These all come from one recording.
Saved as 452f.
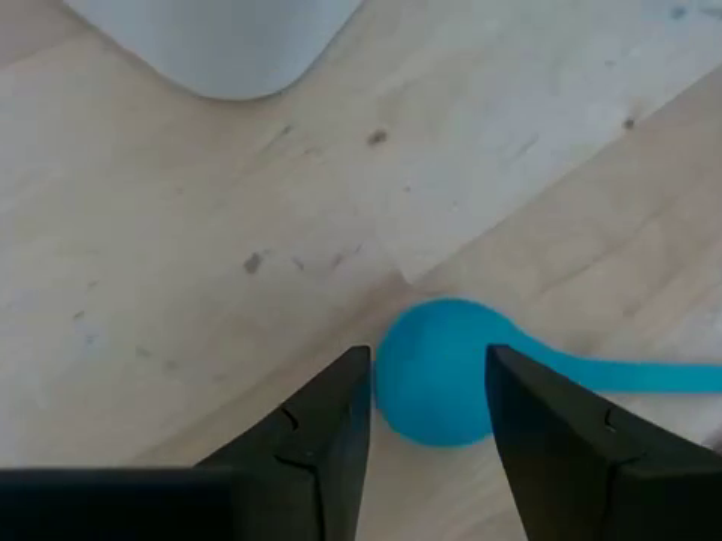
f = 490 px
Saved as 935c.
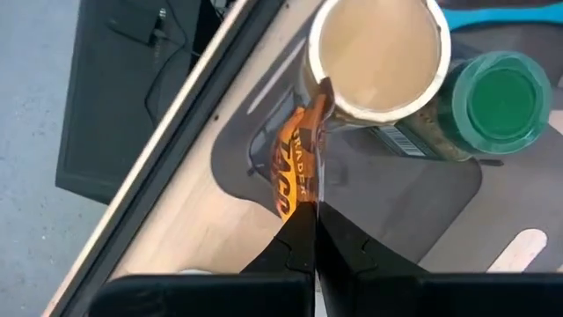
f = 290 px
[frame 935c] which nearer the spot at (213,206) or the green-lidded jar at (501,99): The green-lidded jar at (501,99).
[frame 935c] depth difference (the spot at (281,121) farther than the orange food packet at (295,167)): 3.8 inches.
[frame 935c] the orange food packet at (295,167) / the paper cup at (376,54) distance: 2.3 inches.
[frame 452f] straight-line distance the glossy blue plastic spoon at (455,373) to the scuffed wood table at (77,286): 3.3 inches.
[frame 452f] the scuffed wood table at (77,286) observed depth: 4.0 inches.
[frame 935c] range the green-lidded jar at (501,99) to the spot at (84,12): 27.3 inches.
